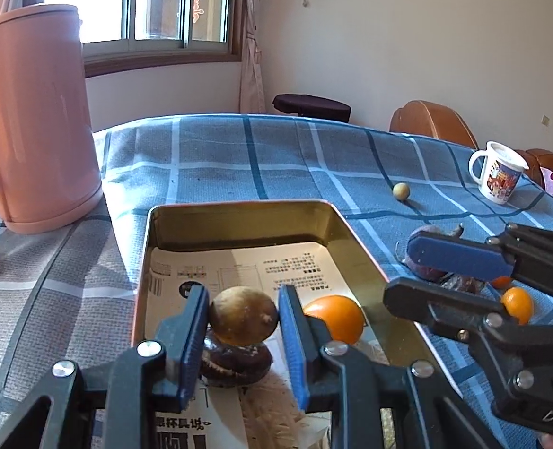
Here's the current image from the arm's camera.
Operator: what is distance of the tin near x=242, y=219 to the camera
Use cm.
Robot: 23.7 centimetres
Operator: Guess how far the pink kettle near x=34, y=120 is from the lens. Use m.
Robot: 0.185 metres
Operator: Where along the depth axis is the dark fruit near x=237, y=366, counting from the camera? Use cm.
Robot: 12.9 centimetres
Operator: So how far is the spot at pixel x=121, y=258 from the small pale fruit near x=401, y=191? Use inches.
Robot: 13.9 inches
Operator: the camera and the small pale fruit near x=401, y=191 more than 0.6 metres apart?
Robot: No
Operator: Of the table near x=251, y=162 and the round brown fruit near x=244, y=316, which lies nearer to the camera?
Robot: The round brown fruit
